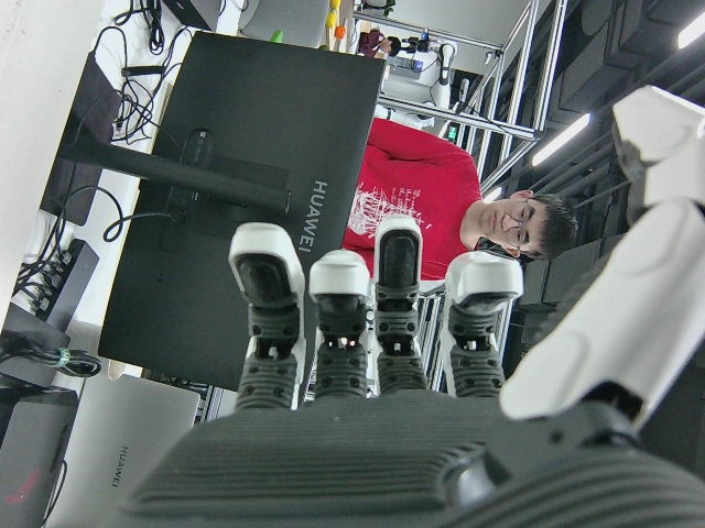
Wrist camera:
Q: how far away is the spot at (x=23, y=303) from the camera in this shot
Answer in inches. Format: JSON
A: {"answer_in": 28.6}
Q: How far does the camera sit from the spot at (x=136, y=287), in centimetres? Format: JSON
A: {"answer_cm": 76.9}
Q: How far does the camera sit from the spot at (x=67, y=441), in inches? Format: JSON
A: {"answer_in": 33.6}
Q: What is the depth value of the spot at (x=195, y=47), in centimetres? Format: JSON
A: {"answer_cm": 82.0}
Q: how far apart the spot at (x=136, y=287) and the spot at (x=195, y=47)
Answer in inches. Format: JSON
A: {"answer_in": 15.5}
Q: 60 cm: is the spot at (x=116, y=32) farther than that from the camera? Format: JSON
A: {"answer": true}
